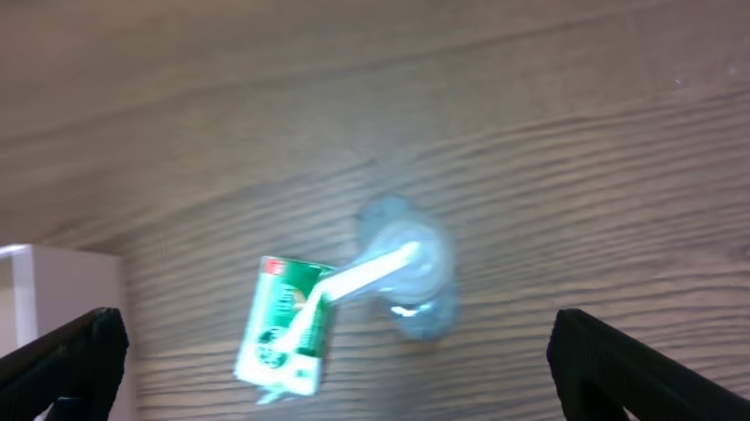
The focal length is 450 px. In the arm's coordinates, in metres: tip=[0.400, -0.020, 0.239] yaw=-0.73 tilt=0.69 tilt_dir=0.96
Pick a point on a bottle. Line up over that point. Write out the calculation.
Bottle: pixel (420, 273)
Spot straight below the gripper: (363, 303)
Gap right in the picture ~ 0.029 m
Gap up in the picture ~ 0.016 m
Picture right, in the arm's axes = (cos(yaw), sin(yaw)) = (cos(-0.73), sin(-0.73)) = (0.745, -0.667)
Picture up, in the arm's axes = (-sin(yaw), cos(yaw)) = (0.667, 0.745)
Move = gap right * picture right + gap up * picture up = 0.029 * (0.745, -0.667) + 0.016 * (0.667, 0.745) = (0.032, -0.007) m
Goal = tip + move = (0.400, -0.020) + (0.032, -0.007) = (0.432, -0.027) m
Distance to move = sqrt(0.032**2 + (-0.007)**2) = 0.033 m
Lined up already (within 0.02 m)? 0.033 >= 0.02, so no
